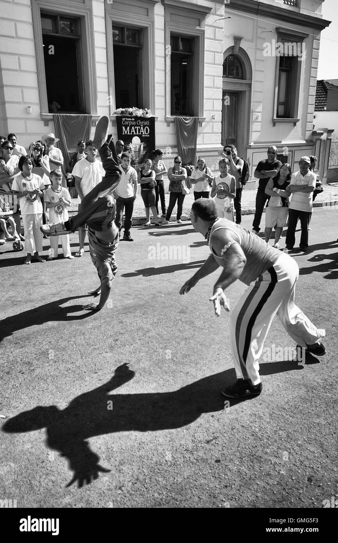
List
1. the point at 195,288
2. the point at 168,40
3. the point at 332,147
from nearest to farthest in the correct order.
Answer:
1. the point at 195,288
2. the point at 168,40
3. the point at 332,147

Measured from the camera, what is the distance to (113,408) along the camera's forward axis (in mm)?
3764

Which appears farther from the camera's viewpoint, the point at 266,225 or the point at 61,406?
the point at 266,225

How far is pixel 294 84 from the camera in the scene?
2094 cm

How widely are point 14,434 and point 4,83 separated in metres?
11.7

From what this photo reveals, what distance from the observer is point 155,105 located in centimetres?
1565

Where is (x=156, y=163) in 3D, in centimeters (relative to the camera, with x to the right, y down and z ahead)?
(-37, -322, 1231)

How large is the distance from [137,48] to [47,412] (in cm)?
1493

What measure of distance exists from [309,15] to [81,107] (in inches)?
537

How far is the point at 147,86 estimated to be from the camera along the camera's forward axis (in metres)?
15.4

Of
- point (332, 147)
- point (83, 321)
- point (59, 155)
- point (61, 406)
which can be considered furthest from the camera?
point (332, 147)

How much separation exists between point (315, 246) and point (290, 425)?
6.73 m

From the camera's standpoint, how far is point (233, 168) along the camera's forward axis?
33.4 feet

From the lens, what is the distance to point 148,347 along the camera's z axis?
4824 mm

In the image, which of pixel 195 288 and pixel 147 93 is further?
pixel 147 93

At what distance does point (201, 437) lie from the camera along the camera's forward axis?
134 inches

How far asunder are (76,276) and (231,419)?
4508 mm

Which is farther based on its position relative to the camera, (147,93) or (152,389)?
(147,93)

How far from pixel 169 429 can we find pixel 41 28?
13135 millimetres

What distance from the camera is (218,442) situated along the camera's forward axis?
335 centimetres

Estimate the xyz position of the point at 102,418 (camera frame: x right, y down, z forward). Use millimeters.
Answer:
(-578, 1285, 3625)

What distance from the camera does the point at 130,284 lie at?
701 cm

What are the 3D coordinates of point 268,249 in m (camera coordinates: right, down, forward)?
(0.91, -0.21, 3.82)
